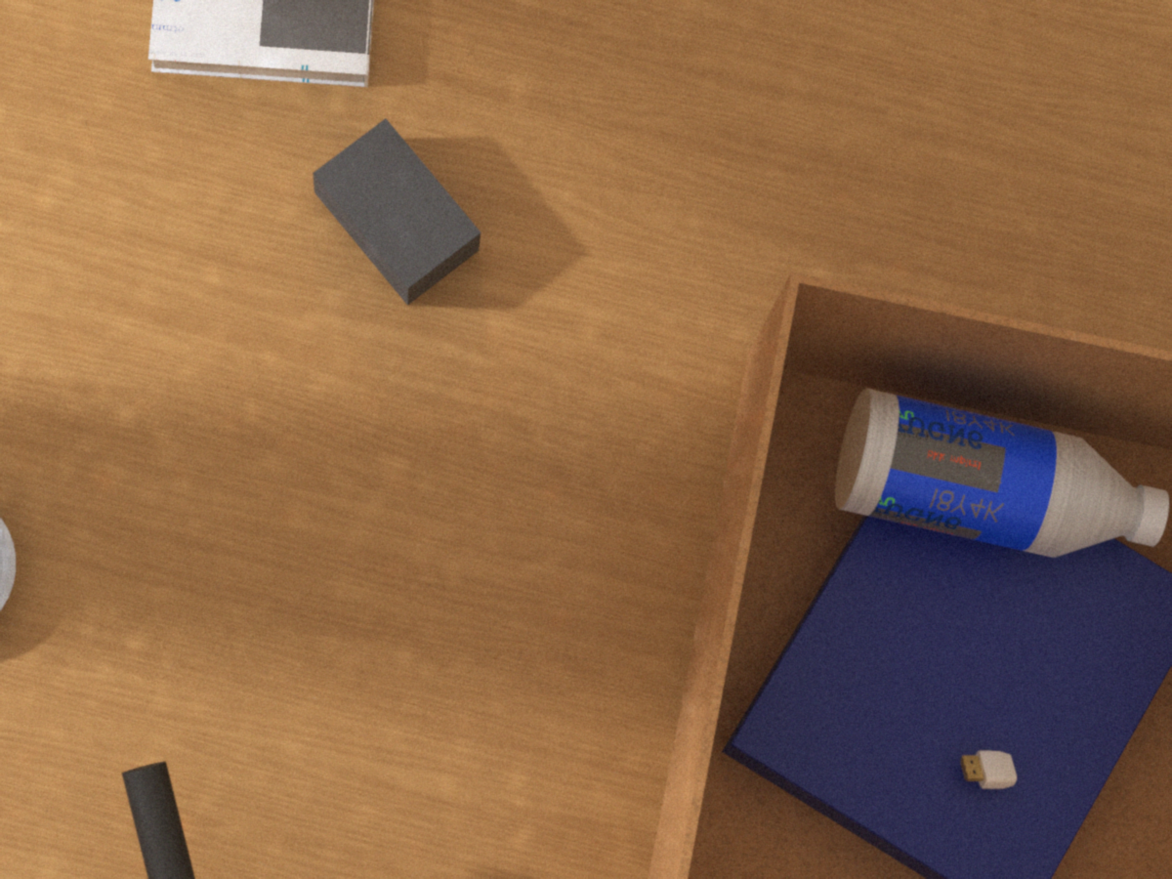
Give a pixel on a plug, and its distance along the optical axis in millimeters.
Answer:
(989, 770), 1447 millimeters

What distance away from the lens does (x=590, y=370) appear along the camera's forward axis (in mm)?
1536

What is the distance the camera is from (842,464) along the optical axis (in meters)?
1.471

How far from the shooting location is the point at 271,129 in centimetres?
155.2

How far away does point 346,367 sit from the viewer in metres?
1.527

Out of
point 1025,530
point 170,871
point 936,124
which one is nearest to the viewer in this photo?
point 170,871

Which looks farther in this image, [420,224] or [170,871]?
[420,224]

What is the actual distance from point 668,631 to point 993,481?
0.200m

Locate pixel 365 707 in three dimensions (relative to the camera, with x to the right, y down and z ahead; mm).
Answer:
(-117, 142, 1489)

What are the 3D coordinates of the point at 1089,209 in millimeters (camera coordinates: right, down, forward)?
(283, -129, 1575)

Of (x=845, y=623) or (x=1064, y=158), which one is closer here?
(x=845, y=623)

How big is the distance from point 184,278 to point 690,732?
0.379 meters

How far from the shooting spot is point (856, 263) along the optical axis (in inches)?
61.39

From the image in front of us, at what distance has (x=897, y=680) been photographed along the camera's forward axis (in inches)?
57.85

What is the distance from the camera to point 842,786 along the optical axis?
1456mm

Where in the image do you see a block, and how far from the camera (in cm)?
(397, 211), 151.0 cm

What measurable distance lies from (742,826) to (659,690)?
8.4 cm

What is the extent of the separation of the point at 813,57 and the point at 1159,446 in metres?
0.292

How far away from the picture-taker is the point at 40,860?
4.792ft
